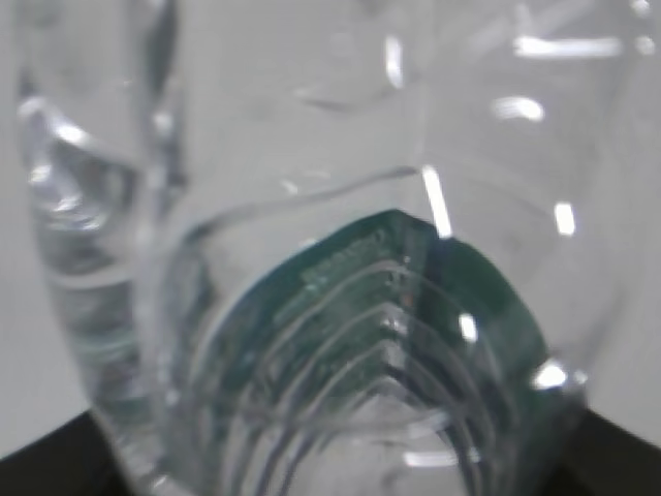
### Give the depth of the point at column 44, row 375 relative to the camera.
roughly 27.3 centimeters

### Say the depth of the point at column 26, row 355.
roughly 25.9 centimeters

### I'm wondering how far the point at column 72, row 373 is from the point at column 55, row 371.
roughly 1.2 centimeters

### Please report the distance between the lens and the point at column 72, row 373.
roughly 28.9 centimeters

